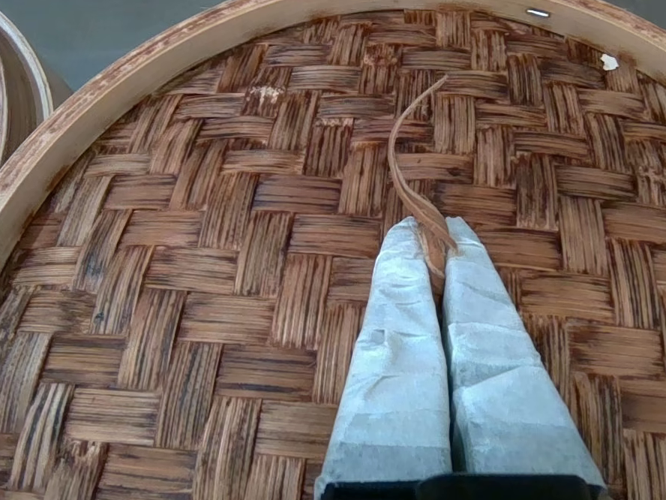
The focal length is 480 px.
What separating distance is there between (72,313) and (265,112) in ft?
0.288

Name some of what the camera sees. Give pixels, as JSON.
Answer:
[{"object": "thin curved bamboo handle strip", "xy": [423, 209]}]

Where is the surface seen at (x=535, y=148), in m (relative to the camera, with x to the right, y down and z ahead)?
(0.068, -0.034, 0.156)

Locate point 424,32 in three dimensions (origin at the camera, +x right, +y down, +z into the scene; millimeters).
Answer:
(36, -85, 186)

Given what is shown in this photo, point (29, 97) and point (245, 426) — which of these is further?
point (29, 97)

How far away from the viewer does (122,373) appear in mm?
140

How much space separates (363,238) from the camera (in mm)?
146

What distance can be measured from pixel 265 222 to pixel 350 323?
1.67 inches

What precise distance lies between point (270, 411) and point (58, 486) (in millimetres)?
56

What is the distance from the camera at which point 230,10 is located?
18.5 centimetres

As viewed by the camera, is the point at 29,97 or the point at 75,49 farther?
the point at 75,49

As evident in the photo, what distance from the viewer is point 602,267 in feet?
0.439

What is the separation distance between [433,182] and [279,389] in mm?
78

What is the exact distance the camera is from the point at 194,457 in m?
0.128

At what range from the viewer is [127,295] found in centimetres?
15.0

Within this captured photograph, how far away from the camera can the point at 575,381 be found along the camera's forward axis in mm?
121

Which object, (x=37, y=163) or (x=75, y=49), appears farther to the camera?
(x=75, y=49)

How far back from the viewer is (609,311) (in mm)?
128
